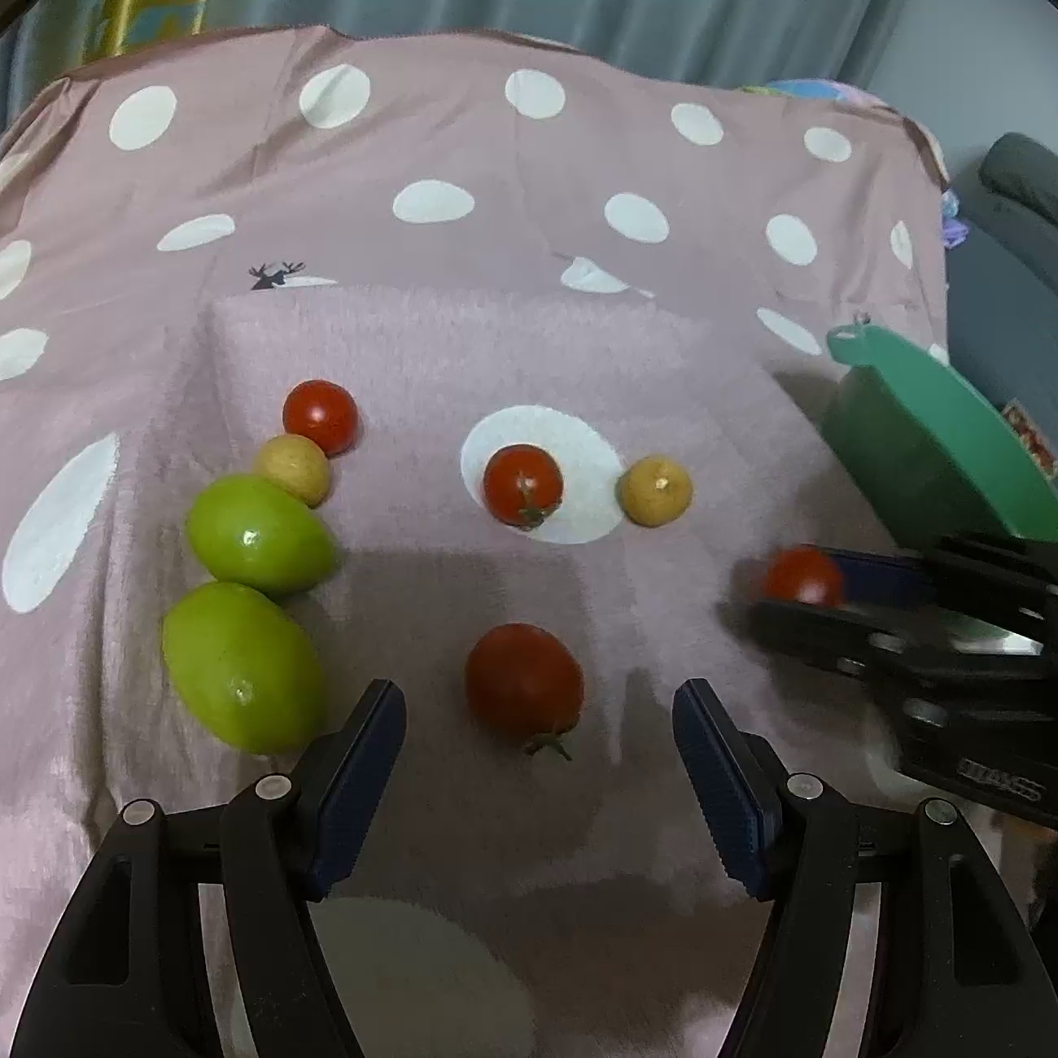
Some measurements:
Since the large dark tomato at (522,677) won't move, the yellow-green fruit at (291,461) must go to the right in the image to meet it.
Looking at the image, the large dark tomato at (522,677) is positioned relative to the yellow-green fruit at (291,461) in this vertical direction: down.
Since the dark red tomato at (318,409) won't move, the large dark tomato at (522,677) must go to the left in the image to meet it.
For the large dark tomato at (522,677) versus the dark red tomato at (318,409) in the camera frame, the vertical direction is down.
